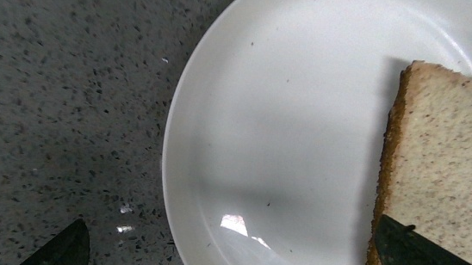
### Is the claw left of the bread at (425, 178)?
yes

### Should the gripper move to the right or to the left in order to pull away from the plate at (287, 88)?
left

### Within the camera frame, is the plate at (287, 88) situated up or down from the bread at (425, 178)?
up

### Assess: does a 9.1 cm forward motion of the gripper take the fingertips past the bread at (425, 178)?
yes

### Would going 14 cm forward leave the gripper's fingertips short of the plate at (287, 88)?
no

